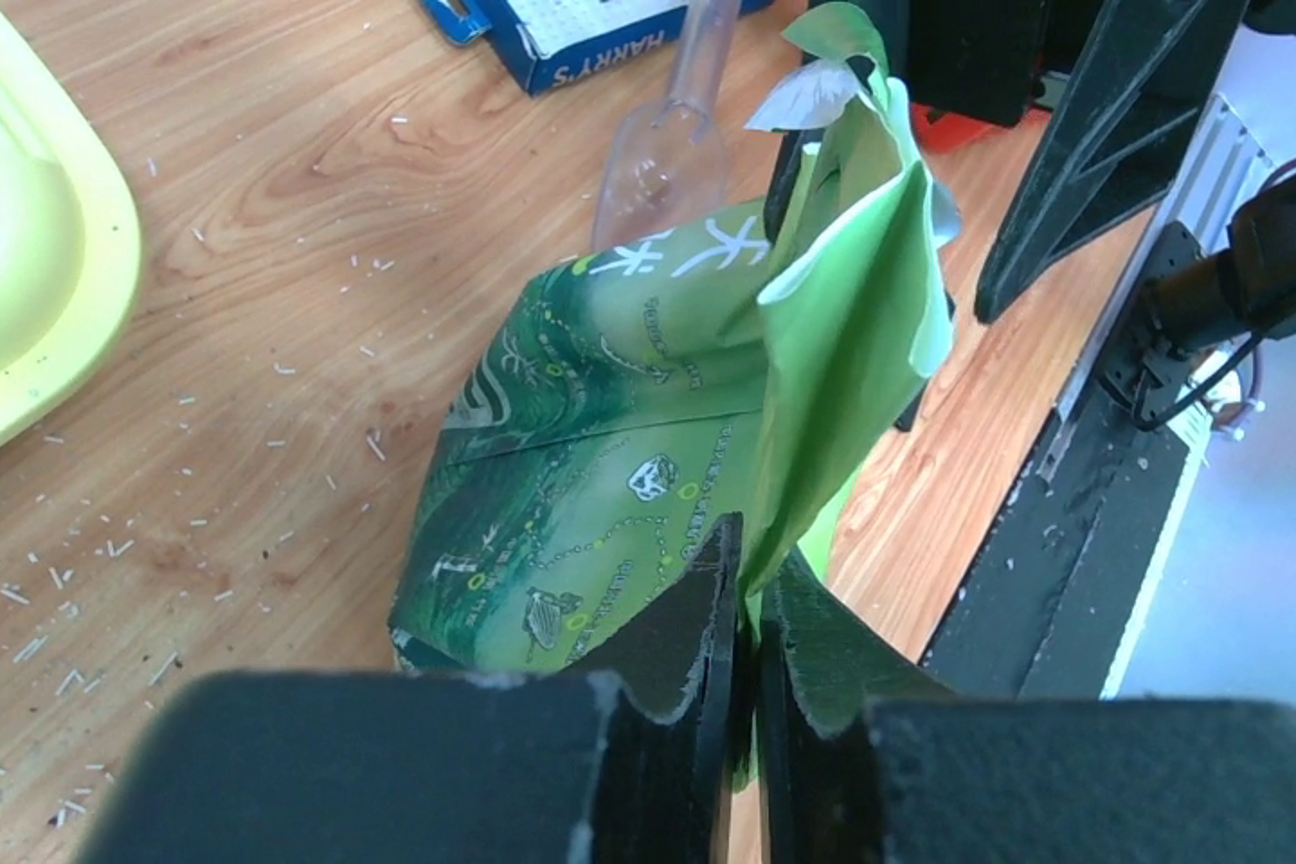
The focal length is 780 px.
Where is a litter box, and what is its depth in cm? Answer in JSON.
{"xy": [58, 229], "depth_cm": 21.2}
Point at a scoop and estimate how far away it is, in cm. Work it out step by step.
Location: (668, 161)
Edge pixels: (625, 117), (720, 135)
Span in pixels = sqrt((720 - 625)^2 + (135 - 117)^2) = 97 px
Physical span ≈ 5.1 cm
Distance from the camera = focal length * physical span / span in pixels = 780 * 5.1 / 97 = 41.0 cm
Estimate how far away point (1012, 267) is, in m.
0.183
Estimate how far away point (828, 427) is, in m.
0.094
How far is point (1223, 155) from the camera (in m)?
0.720
